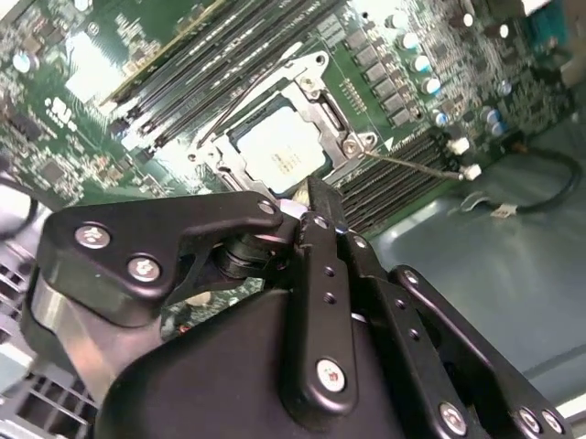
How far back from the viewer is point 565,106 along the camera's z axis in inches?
8.81

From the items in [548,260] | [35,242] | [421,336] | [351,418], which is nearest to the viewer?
[351,418]

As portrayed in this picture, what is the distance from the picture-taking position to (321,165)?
0.22 metres

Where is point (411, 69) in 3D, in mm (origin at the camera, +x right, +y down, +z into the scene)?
(69, -85, 207)

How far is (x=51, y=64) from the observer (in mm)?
194

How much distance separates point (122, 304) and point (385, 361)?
0.06 meters

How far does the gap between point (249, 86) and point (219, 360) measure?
0.17 metres

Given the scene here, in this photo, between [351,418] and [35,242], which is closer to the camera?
[351,418]

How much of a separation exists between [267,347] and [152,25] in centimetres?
18.6

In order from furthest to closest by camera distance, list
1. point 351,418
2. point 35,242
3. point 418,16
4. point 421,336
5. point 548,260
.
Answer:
point 35,242 → point 418,16 → point 548,260 → point 421,336 → point 351,418

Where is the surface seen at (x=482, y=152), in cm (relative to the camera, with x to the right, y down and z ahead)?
(12.5, -4.3, 23.5)

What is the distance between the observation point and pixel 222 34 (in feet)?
0.63

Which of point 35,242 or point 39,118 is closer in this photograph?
point 39,118

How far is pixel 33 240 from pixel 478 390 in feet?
0.94

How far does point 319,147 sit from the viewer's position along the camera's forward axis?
8.63 inches

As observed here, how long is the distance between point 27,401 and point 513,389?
0.860 feet

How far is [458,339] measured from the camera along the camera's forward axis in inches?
3.91

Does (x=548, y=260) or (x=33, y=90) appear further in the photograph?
(x=33, y=90)

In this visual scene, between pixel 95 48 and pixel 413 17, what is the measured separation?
17.2 centimetres

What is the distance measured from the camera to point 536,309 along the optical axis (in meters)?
0.15

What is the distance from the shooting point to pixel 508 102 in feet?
0.73

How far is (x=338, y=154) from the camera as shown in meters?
0.22

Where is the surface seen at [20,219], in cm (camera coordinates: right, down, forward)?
(-18.7, 0.2, 24.7)
